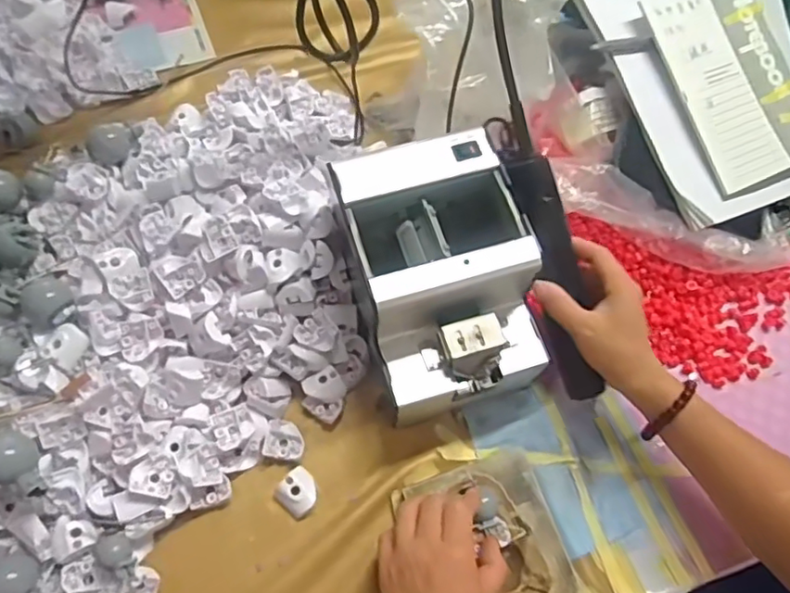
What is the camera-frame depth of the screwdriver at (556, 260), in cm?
46.9
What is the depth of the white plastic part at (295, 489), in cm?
47.1
